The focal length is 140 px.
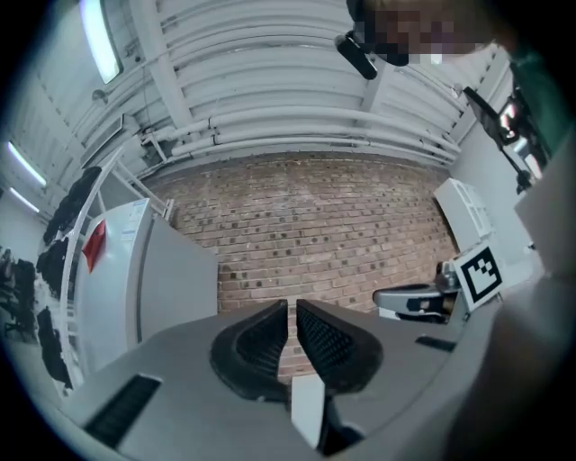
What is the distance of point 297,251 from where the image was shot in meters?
0.85

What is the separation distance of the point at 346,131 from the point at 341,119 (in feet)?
0.85

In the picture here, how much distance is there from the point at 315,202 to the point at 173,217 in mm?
1206

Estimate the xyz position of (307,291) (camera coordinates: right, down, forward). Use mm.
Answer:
(106, 355, 754)

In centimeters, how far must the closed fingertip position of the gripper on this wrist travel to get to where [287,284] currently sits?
71.1

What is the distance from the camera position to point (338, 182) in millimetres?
1102

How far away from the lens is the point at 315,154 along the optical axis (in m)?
1.26

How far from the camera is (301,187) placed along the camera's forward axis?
1.07 m

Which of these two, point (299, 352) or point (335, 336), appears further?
point (299, 352)

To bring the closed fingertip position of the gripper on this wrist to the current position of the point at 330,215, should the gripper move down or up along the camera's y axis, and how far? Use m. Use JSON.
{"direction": "up", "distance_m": 0.166}

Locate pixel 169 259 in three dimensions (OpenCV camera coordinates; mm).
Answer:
(-414, 100, 374)

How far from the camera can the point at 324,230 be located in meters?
0.91

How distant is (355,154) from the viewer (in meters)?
1.29

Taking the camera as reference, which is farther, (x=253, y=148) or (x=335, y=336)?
(x=253, y=148)

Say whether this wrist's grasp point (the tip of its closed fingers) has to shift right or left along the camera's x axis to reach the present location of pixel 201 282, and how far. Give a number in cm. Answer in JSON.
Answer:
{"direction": "left", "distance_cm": 41.7}

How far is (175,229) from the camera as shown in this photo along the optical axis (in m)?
0.91

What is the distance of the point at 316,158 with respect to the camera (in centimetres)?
123.4

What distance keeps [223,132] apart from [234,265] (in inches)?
46.48

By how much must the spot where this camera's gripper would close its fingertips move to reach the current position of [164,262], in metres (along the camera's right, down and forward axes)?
(-0.420, 0.051, 0.237)

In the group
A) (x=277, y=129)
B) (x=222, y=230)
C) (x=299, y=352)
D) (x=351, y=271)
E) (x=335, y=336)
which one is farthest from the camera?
(x=277, y=129)

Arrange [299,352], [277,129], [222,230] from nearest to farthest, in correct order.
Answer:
[299,352] → [222,230] → [277,129]

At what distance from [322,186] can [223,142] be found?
969 mm

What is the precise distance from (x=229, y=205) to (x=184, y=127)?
2.764 feet

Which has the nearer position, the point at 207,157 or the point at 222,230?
the point at 222,230

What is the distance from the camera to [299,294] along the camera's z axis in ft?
2.45

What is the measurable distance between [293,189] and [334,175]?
1.361ft

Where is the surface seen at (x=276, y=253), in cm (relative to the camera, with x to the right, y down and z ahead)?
(-7.9, 14.3, 84.7)
